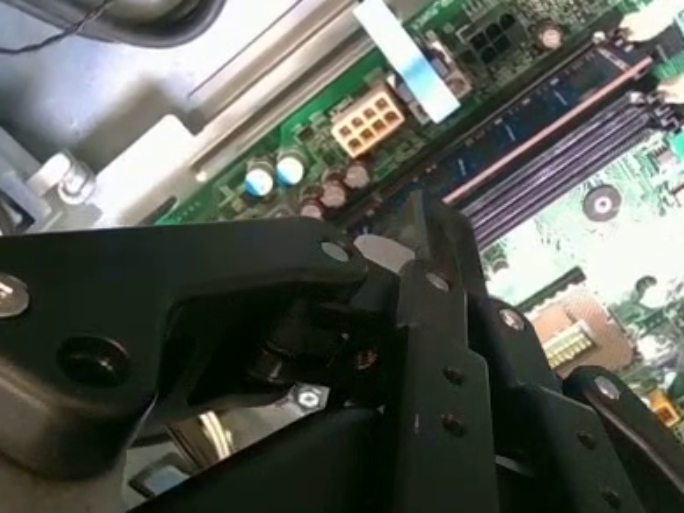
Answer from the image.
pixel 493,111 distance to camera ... 18.7 cm.
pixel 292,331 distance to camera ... 11.1 cm.
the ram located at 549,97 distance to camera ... 17.2 cm.
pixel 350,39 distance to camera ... 19.8 cm.
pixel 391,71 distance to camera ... 18.7 cm.
